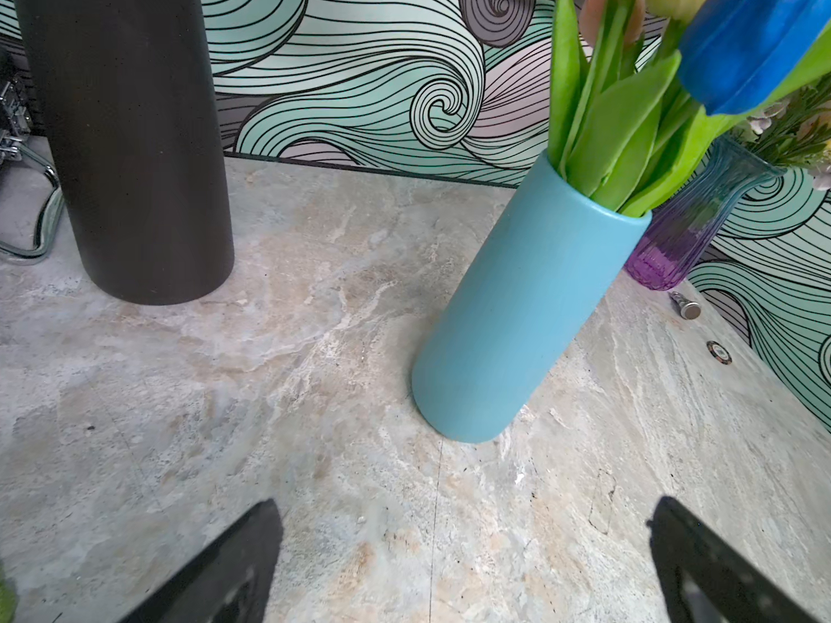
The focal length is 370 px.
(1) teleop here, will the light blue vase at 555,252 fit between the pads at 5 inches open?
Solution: yes
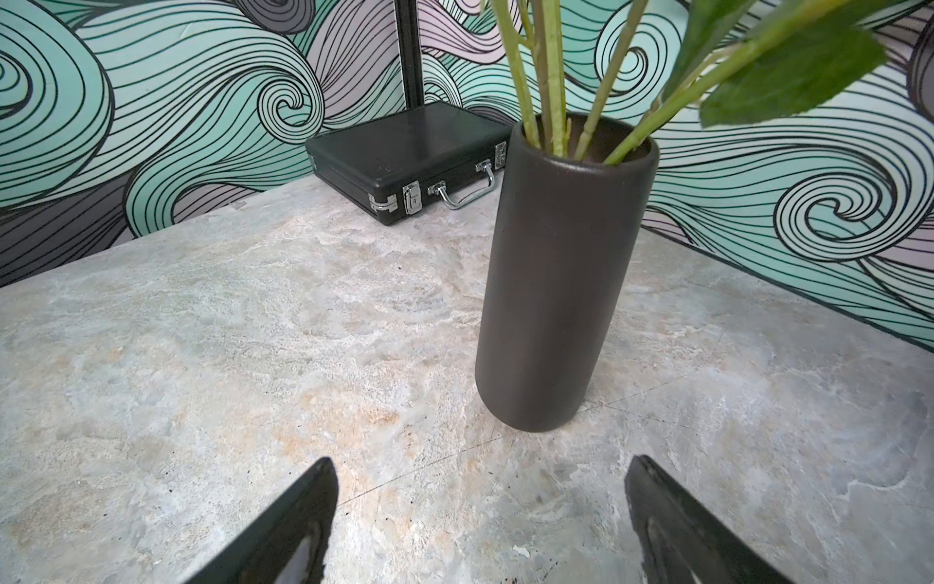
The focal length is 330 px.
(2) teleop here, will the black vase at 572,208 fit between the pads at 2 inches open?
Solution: no
